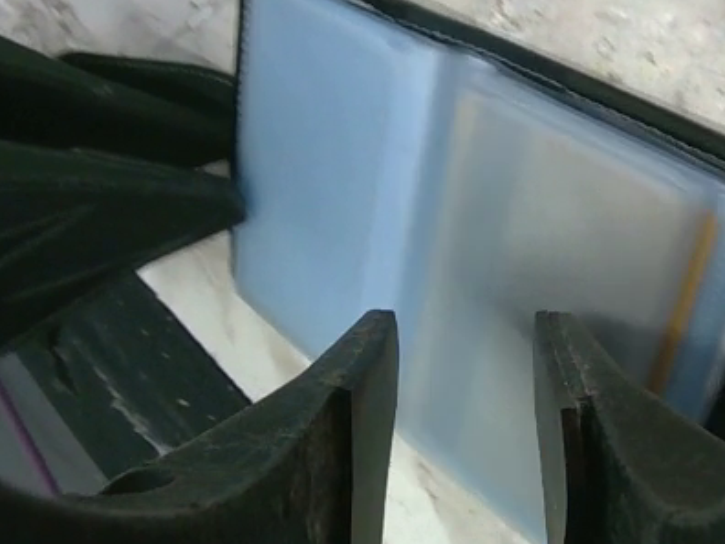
Input: Depth estimate for the point at column 650, row 138, please. In centimetres, please. Answer in JSON.
Output: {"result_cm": 13.6}
Input: The point at column 346, row 156 nearer to the lens than the point at column 720, row 85? Answer in JSON.
Output: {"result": false}
Input: How far does the point at column 116, row 193 lie from the point of view of this shot in centimetres? Answer in JSON.
Output: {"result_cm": 20.2}
Input: From this vantage point, how far off is the point at column 572, row 376 in centimetres? Answer in JSON.
Output: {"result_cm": 10.6}
Input: Need depth of the point at column 39, row 66 from the camera. In centimetres, please. Answer in JSON.
Output: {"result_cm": 20.9}
Input: How far from the point at column 39, row 66 is the point at column 650, row 138 in centimetres? Answer in JSON.
Output: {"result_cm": 15.1}
